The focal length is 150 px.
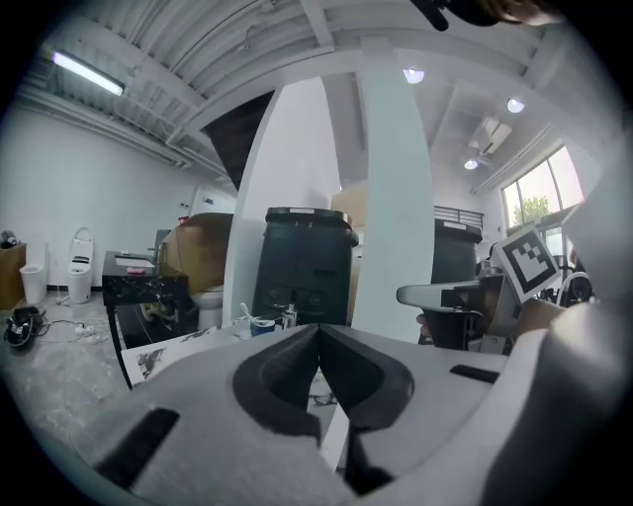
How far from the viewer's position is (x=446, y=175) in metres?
3.489

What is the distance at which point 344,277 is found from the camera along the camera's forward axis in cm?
79.2

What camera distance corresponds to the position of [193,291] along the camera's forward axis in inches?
33.10

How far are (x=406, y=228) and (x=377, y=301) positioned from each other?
0.232 m

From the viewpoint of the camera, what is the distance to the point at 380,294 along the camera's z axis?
0.407 meters

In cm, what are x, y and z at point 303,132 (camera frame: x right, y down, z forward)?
(-16.1, -142.3, 150.8)

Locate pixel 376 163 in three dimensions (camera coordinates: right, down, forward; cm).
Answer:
(20.0, -29.5, 43.9)

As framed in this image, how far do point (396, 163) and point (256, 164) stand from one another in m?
0.945

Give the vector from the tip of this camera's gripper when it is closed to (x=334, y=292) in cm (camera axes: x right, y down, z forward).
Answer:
(8.8, 16.3, 65.8)

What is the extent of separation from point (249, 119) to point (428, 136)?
371.7 centimetres

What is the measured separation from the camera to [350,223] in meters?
0.796

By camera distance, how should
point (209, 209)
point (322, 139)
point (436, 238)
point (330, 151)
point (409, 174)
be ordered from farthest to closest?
point (209, 209) → point (330, 151) → point (322, 139) → point (436, 238) → point (409, 174)

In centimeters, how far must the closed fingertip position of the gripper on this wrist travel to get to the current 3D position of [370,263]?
34.8

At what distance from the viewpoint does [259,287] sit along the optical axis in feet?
2.773

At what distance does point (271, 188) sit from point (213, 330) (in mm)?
1094

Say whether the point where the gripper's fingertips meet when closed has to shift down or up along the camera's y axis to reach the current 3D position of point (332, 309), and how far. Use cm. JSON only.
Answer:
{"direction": "down", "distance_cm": 25.9}

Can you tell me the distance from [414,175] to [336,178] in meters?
3.162

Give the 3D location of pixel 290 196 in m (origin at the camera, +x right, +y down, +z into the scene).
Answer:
(-0.267, -0.561, 1.448)

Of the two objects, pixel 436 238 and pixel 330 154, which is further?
pixel 330 154

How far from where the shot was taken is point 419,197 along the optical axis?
390 millimetres

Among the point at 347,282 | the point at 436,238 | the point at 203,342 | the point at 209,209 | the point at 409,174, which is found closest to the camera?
the point at 203,342

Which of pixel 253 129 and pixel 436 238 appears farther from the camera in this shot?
pixel 253 129

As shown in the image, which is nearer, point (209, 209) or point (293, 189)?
point (293, 189)

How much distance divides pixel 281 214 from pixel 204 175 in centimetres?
387.7

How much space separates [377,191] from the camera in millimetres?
433

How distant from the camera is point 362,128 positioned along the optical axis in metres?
3.274

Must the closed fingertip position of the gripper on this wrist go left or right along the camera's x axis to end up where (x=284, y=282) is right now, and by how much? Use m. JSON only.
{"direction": "left", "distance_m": 0.185}
